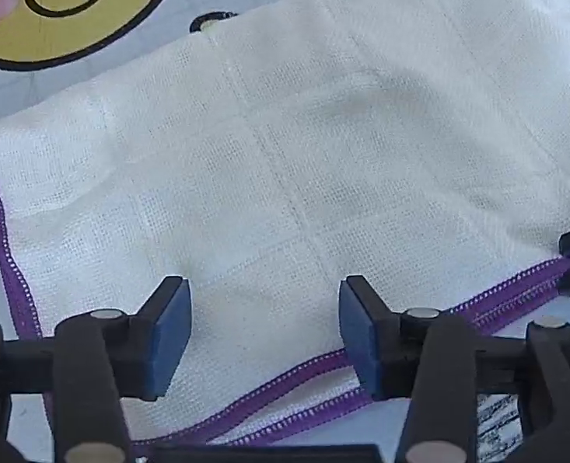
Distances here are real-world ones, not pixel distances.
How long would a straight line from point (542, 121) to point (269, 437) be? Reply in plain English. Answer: About 13.8 cm, straight-line.
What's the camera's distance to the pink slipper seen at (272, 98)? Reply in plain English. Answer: I can't see the pink slipper here.
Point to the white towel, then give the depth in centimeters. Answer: (345, 127), 19.1 cm
